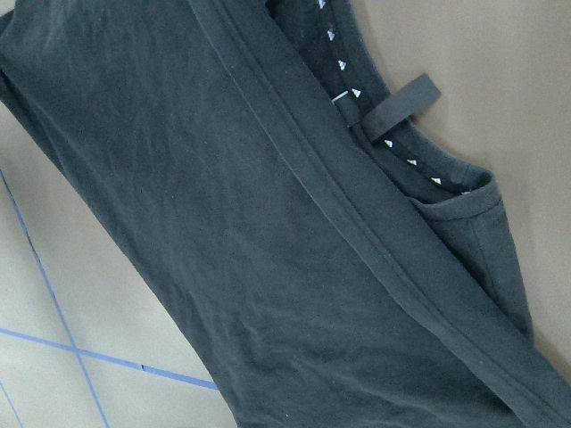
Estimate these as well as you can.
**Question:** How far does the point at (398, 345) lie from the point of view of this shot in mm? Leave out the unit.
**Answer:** 306

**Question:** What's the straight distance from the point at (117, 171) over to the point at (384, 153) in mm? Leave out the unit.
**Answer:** 266

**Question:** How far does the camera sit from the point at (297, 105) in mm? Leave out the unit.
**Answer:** 277

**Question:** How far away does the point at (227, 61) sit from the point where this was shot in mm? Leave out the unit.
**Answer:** 290

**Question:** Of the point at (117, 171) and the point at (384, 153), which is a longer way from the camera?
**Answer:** point at (117, 171)

